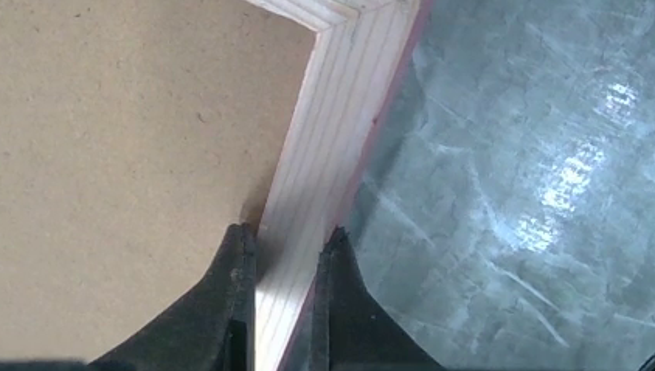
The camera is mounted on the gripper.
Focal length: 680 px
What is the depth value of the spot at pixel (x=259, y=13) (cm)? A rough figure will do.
13
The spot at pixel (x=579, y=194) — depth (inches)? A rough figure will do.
8
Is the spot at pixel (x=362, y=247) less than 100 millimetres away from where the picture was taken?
No
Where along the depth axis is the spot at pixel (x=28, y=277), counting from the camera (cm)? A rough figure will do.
20
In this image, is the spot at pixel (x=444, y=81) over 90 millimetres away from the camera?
Yes
